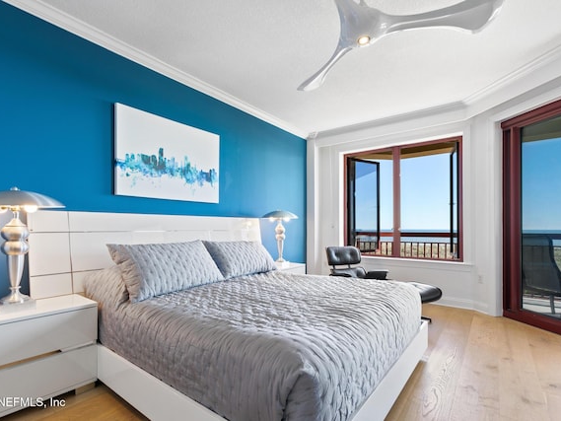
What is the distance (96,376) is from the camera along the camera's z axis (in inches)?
78.2

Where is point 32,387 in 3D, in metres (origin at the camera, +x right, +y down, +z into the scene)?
(-1.42, 1.02, 1.71)

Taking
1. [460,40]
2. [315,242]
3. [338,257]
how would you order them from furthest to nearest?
[315,242]
[338,257]
[460,40]

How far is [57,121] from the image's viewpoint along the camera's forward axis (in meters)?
2.24

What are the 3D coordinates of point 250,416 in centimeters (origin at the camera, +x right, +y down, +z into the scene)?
(-11, 78, 114)

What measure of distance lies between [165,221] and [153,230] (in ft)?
0.48

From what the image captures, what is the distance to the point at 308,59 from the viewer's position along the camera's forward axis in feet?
9.18

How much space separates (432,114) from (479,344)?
2847mm

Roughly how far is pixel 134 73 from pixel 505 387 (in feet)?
12.4

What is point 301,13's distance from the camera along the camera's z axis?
2.19 m

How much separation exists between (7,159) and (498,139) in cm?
483

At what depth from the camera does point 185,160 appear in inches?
122

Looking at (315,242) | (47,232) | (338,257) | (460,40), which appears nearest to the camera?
(47,232)

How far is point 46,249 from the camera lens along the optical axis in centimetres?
214

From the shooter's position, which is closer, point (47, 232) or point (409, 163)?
point (47, 232)

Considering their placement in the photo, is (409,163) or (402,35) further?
(409,163)

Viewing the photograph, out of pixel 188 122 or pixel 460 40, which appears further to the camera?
pixel 188 122

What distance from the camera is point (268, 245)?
4.27m

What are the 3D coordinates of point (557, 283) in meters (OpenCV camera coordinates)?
(2.83, 0.75, 3.19)

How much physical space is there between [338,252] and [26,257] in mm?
3429

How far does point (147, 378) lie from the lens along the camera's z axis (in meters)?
1.60

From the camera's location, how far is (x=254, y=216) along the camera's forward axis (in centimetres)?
406

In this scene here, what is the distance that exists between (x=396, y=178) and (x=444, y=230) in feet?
3.34
